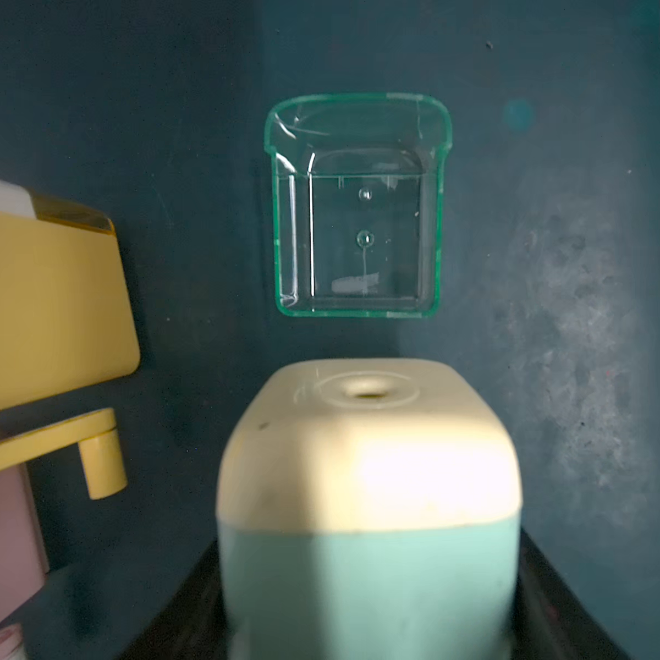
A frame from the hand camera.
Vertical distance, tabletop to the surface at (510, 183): 0.0 cm
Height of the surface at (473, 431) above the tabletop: 7.1 cm
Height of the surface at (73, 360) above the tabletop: 2.9 cm
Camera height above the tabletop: 13.9 cm
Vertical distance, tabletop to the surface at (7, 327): 4.7 cm
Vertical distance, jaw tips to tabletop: 4.5 cm
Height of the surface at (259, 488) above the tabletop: 7.8 cm
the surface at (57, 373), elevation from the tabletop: 3.5 cm
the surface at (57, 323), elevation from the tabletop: 3.2 cm
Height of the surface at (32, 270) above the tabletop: 3.7 cm
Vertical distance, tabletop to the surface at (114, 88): 0.0 cm
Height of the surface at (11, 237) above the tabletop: 4.1 cm
